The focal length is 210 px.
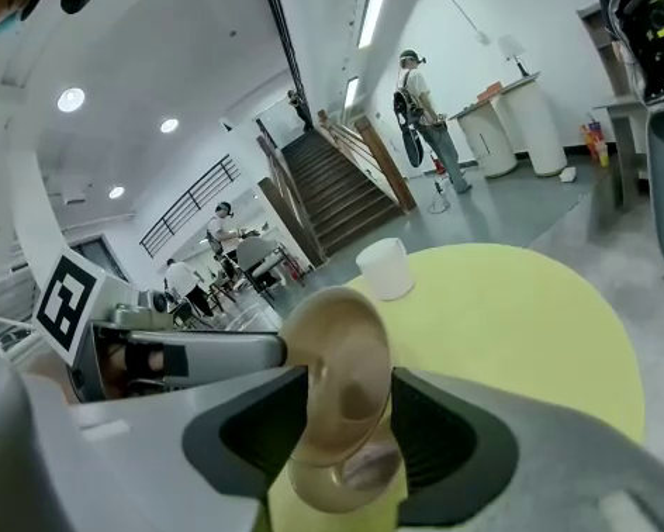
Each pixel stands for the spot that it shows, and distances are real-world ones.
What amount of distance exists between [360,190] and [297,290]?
1.798 metres

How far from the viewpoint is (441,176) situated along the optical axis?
9.707ft

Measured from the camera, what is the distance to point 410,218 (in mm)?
2152

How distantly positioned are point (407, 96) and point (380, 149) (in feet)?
2.119

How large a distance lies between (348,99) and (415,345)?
467.5cm

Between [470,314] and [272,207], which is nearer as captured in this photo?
[470,314]

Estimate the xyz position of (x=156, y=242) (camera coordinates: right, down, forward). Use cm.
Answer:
(-556.6, -70.7, 572.9)

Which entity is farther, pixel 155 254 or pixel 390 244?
pixel 155 254

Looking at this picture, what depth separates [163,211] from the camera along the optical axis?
18.374ft

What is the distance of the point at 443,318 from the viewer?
26.3 cm

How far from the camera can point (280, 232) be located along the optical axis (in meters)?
2.553

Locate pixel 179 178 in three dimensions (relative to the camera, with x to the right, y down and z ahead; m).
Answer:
(-4.679, -2.631, 5.478)

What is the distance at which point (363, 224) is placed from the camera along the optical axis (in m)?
2.620

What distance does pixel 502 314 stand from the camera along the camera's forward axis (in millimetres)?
205

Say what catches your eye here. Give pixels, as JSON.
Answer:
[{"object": "bowl", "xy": [342, 359]}]

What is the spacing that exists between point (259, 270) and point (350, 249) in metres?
1.045

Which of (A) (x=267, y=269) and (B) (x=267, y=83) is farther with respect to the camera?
(B) (x=267, y=83)

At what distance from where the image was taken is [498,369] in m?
0.161
